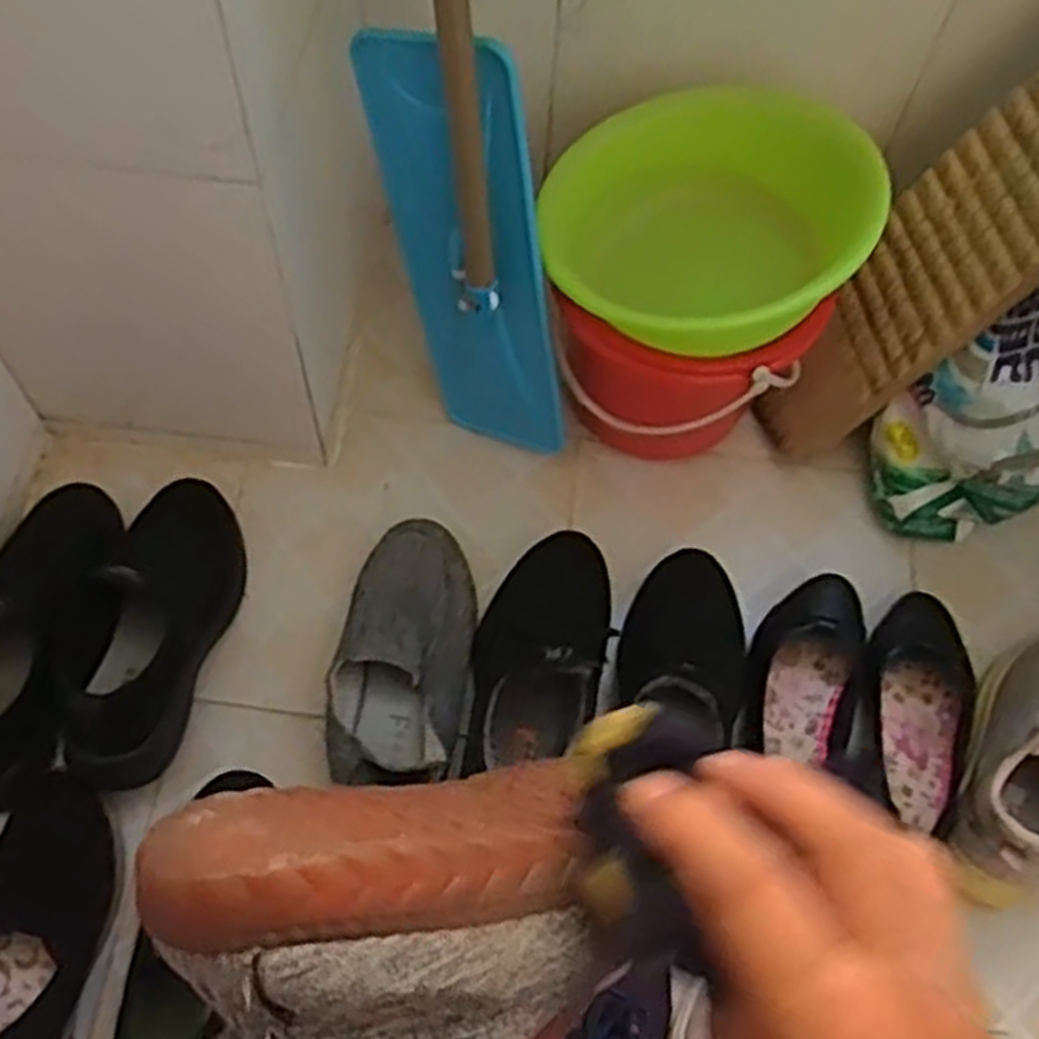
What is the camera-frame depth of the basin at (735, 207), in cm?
75.5
